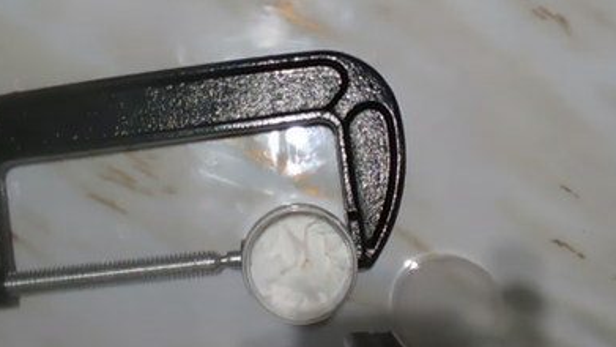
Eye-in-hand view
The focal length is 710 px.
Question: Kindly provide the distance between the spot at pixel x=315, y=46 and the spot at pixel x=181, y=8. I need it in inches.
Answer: About 3.6 in.

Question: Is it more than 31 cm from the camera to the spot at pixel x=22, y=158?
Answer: Yes.

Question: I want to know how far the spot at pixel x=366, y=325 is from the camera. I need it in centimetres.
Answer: About 45.9 cm.

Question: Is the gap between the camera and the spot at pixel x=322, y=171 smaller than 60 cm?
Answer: Yes.

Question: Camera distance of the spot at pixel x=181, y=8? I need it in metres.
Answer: About 0.464 m.

